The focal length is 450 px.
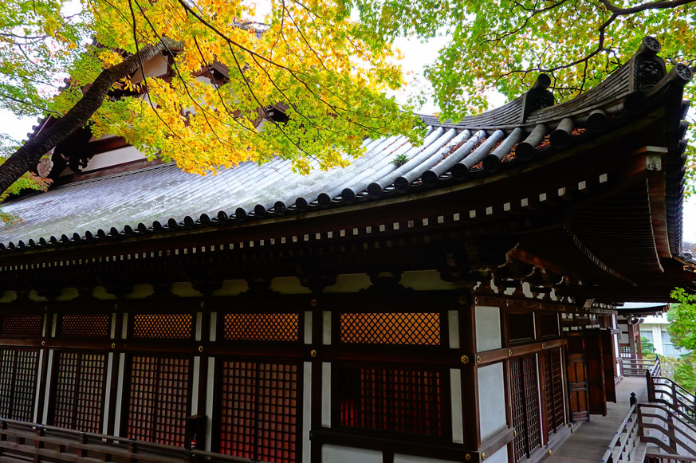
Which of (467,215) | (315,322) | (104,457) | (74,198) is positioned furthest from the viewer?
(74,198)

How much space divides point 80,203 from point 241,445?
7.15 metres

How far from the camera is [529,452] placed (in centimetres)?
698

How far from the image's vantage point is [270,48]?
22.3 ft

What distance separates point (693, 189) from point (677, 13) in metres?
3.88

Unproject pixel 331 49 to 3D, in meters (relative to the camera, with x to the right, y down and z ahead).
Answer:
(-0.23, -2.50, 6.15)

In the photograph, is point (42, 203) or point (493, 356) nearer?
point (493, 356)

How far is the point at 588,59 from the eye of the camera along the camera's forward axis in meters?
8.21

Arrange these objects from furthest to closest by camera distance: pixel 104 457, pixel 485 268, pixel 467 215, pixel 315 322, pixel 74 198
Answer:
pixel 74 198
pixel 104 457
pixel 315 322
pixel 485 268
pixel 467 215

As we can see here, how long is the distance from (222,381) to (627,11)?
7.69m

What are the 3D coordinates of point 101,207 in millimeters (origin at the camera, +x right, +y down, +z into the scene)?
(-5138, -504, 9416)

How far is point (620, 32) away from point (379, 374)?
24.0 feet

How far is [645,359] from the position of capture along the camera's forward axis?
86.3 ft

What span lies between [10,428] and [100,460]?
3.80 metres

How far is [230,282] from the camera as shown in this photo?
24.1 ft

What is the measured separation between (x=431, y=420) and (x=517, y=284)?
2.16 metres

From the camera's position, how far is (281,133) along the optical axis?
20.3ft

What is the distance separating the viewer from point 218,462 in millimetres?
6802

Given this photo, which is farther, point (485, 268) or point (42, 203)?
point (42, 203)

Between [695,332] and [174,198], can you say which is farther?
[174,198]

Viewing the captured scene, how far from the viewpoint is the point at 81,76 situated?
24.4 ft

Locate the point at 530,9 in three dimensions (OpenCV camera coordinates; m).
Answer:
(2.91, -3.54, 7.09)

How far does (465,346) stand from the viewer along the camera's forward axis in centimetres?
534
